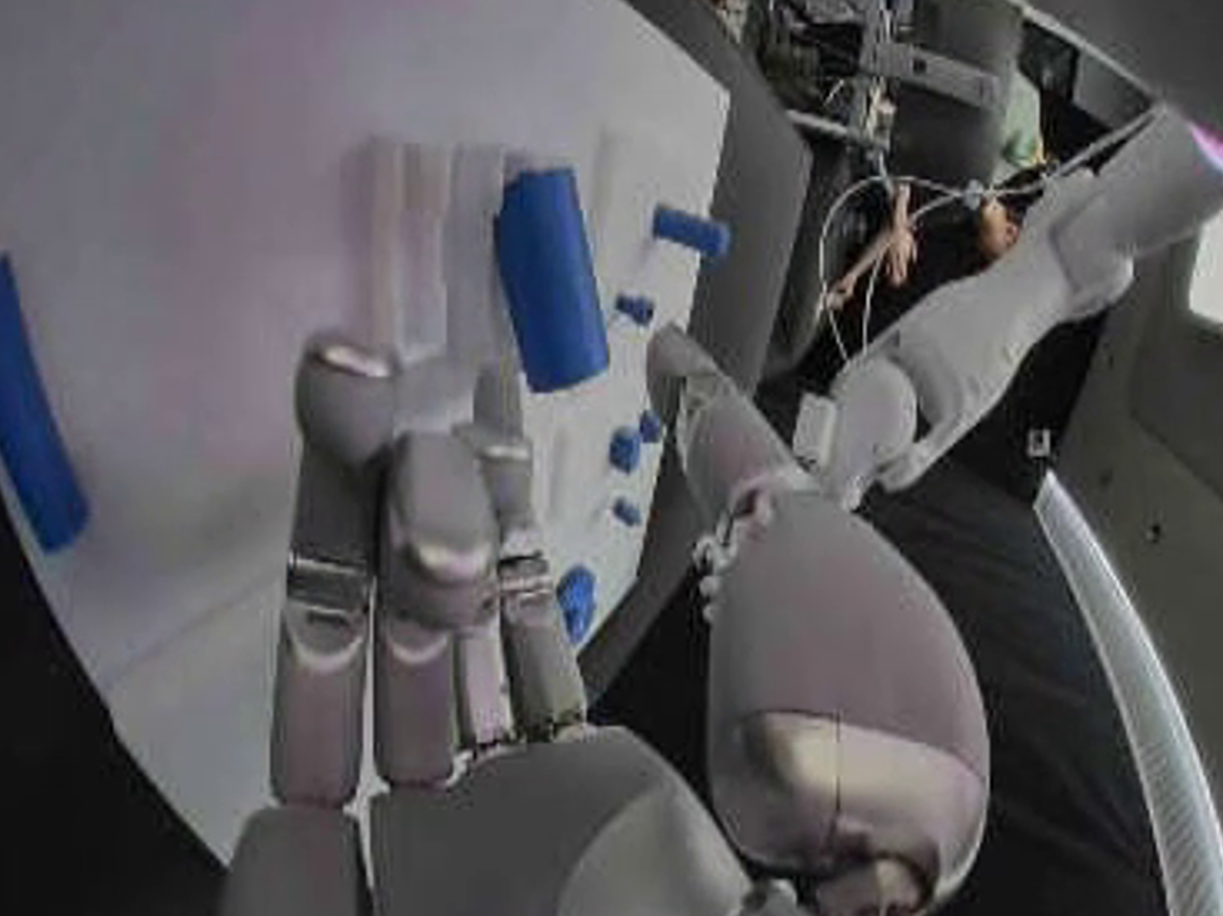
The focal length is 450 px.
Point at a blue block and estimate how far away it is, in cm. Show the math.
Location: (551, 278)
Edges: (505, 288), (590, 272)
Size in the image = sqrt((590 - 505)**2 + (288 - 272)**2) = 86 px
Actual size ~ 2.9 cm
Depth = focal length * actual size / size in the image = 450 * 2.9 / 86 = 15.2 cm
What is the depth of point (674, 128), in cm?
22.6
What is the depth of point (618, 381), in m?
0.27
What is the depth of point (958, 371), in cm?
32.3
